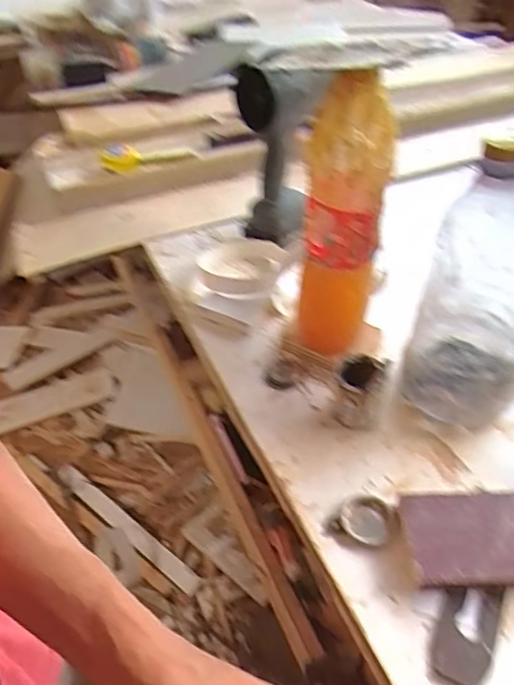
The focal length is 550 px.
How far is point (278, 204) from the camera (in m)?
0.685
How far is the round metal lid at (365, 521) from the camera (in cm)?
49.5
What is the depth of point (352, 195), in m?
0.514
